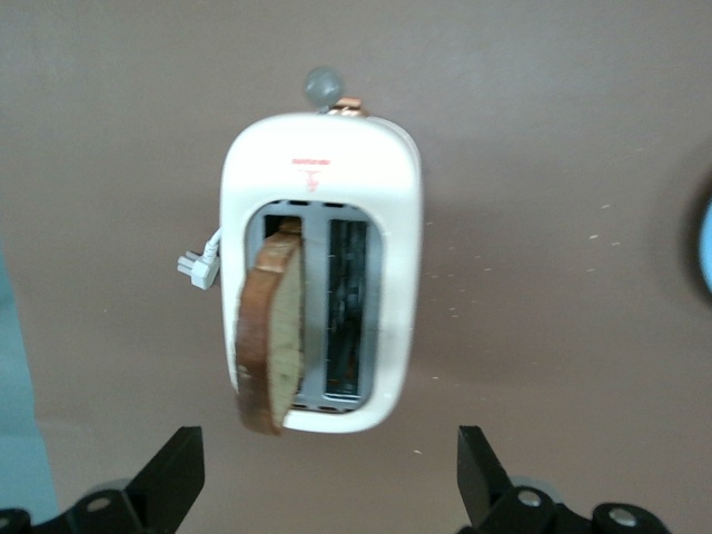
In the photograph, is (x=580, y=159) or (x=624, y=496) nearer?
(x=580, y=159)

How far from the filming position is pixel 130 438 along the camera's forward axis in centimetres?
54.0

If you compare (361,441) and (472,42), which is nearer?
(472,42)

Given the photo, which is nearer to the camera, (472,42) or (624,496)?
(472,42)

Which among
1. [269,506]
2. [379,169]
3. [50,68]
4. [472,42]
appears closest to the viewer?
[379,169]

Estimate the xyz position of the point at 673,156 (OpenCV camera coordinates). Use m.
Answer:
(0.283, -0.104, 0.385)

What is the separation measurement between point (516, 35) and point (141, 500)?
0.414m

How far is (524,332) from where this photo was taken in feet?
1.469

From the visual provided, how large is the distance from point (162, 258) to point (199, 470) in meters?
0.357

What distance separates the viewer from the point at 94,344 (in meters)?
0.502

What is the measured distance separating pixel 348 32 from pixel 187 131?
0.179 m

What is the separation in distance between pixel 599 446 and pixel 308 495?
349 mm

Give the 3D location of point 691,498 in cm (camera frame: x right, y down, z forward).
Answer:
(37.7, 25.8, 48.8)

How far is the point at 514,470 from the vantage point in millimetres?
499

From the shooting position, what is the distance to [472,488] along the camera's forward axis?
0.131 meters

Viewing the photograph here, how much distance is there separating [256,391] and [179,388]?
1.113 ft

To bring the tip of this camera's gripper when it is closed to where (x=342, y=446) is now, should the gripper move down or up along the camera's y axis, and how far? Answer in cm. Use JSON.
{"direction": "down", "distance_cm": 14.6}

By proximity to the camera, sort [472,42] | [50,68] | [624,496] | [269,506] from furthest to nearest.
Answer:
[269,506]
[624,496]
[50,68]
[472,42]

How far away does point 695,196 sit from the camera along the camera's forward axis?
393 mm

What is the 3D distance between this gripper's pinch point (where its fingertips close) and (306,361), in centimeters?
13.9

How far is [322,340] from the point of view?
11.62 inches

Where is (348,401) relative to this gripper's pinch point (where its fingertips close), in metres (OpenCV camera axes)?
(0.003, 0.030, 0.143)

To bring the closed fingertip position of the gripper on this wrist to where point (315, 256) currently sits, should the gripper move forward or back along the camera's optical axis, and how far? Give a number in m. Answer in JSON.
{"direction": "forward", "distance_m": 0.112}

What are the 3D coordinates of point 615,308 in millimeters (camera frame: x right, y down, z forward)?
(258, 37, 431)

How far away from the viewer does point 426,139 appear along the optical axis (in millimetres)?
400

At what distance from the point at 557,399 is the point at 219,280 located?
388mm

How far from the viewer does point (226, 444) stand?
52.8 cm
